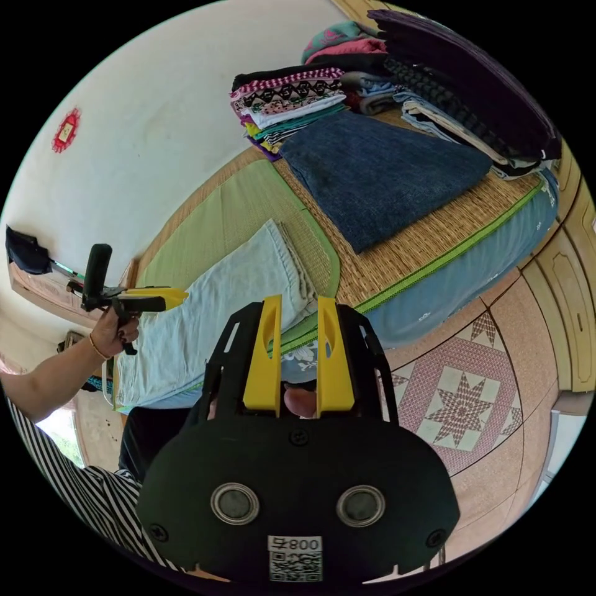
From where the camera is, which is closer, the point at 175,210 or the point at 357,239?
the point at 357,239

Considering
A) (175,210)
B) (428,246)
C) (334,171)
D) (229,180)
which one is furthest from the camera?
(175,210)

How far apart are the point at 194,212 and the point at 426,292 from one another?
3.141ft

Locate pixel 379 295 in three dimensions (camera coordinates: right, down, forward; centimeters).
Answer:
(12.0, -1.5, 24.7)

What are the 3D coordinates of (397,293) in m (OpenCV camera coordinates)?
(0.148, -0.016, 0.238)

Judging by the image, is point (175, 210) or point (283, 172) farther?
point (175, 210)

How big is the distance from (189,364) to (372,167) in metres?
0.607

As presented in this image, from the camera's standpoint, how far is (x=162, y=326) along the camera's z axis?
479mm

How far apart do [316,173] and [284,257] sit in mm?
209

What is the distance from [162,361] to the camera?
0.428m

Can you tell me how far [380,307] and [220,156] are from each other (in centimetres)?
109.8

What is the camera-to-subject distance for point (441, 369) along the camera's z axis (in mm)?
694

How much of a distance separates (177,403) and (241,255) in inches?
20.09

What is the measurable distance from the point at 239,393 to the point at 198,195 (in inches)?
42.62

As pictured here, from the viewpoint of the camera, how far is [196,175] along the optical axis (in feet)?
2.404

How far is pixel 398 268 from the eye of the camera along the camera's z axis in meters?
0.242

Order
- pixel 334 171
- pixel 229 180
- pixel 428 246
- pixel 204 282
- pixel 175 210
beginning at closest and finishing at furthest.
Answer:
pixel 428 246 → pixel 334 171 → pixel 204 282 → pixel 229 180 → pixel 175 210

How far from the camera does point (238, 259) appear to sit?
397 mm

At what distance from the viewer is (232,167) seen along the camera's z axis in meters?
0.684

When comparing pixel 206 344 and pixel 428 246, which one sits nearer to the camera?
pixel 428 246

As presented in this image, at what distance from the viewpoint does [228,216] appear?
1.678 feet

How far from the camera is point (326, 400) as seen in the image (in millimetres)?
61

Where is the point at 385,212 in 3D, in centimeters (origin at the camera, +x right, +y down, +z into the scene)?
(13.8, -14.8, 23.6)
